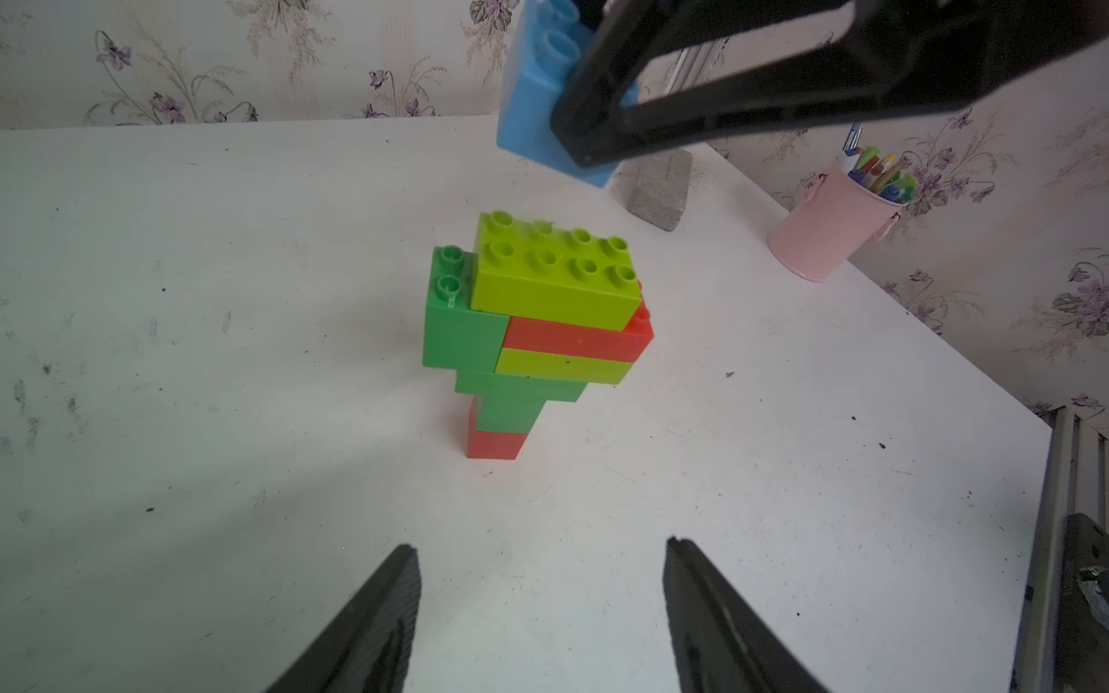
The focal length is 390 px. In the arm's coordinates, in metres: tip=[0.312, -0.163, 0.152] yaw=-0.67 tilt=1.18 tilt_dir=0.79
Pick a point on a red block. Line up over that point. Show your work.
Red block: at (527, 324)
Spot straight below the gripper: (476, 629)
Offset right in the image ≈ -0.009 m, ignoring height (the point only appears right of the landing spot because of the viewpoint)
Offset up in the image ≈ 0.068 m
Image right, in the arm's axes = (cos(yaw), sin(yaw)) = (cos(-0.67), sin(-0.67)) = (0.784, -0.621)
Image up, in the arm's axes = (-sin(yaw), cos(yaw)) = (0.621, 0.784)
Move = offset right × image right + offset up × image up = -0.009 × (0.784, -0.621) + 0.068 × (0.621, 0.784) = (0.035, 0.059) m
New position = tip + move = (0.312, -0.163) + (0.035, 0.059) = (0.347, -0.104) m
Length of the move = √(0.035² + 0.059²) = 0.069 m
Already lined up (within 0.02 m)? 0.069 ≥ 0.02, so no
